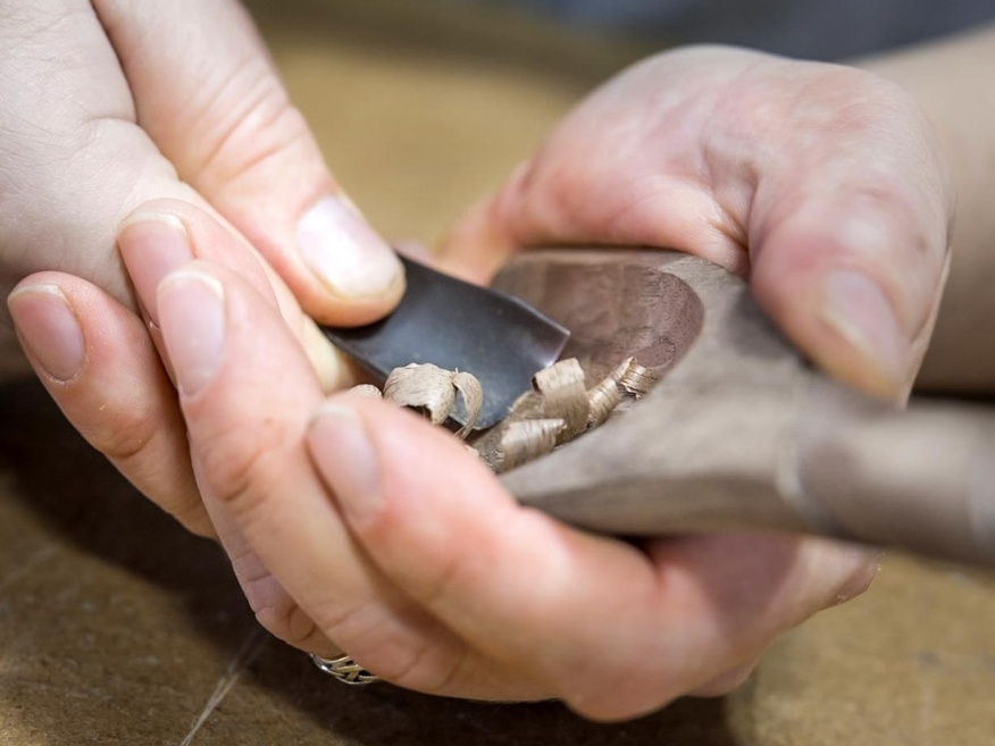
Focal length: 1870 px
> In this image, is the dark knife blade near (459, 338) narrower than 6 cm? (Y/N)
Y.
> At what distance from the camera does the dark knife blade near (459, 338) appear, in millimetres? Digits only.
361
